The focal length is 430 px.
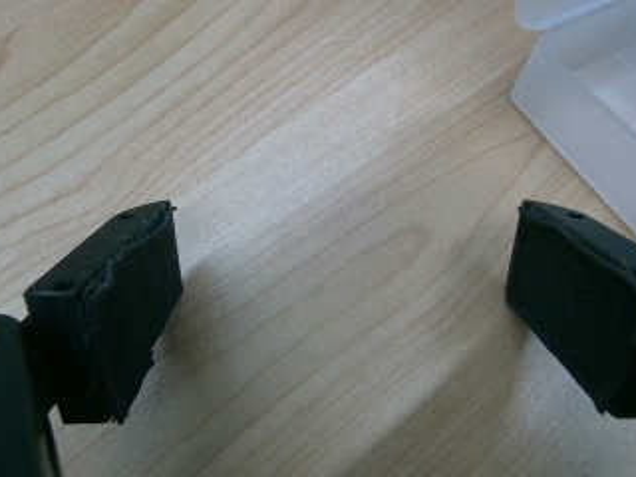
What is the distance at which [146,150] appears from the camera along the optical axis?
11.7 centimetres

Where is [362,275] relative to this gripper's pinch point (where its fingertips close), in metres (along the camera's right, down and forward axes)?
(0.001, 0.002, -0.009)

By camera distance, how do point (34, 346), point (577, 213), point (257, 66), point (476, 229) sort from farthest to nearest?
point (257, 66) > point (476, 229) > point (577, 213) > point (34, 346)

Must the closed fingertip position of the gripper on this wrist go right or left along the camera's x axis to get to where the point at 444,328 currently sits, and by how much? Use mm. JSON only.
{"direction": "right", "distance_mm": 19}

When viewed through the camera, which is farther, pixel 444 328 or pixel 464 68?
pixel 464 68

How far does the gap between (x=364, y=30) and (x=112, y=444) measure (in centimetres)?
13.3

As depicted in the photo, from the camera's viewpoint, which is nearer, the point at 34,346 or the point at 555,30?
the point at 34,346

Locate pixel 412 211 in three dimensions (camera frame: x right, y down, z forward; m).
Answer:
(0.024, -0.007, 0.111)

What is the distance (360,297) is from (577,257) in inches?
1.79

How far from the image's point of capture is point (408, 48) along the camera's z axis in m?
0.135

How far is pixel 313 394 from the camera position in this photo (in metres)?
0.092

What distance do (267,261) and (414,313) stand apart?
37 mm

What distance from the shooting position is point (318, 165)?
11.6cm

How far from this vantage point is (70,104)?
0.402ft

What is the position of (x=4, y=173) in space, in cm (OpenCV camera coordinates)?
(-8.3, -1.7, 11.3)

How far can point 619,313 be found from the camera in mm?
65

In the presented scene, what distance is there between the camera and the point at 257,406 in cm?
9.1

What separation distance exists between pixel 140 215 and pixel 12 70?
8.6 cm

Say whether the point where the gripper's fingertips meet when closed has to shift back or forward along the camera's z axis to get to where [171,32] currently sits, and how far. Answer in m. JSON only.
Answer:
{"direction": "forward", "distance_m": 0.023}

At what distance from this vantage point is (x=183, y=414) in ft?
0.295

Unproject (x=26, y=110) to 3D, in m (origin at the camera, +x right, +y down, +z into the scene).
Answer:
(-0.083, -0.037, 0.121)

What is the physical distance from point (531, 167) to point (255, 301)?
0.082 m

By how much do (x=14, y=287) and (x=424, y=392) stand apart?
97 millimetres

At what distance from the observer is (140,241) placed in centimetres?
7.6

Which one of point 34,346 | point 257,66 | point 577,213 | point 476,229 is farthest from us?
point 257,66

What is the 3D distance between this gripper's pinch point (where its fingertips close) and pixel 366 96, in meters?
0.050
